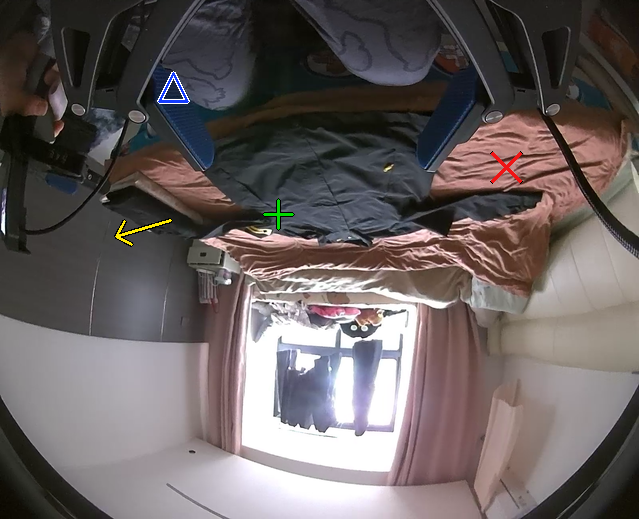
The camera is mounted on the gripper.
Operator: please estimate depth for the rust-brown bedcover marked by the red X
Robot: About 42.7 centimetres
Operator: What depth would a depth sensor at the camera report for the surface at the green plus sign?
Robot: About 54.1 centimetres
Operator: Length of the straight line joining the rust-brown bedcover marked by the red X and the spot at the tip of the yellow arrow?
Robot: About 203.8 centimetres
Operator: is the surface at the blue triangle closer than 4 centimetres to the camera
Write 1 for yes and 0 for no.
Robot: 0
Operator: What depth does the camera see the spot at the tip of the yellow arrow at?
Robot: About 128.4 centimetres
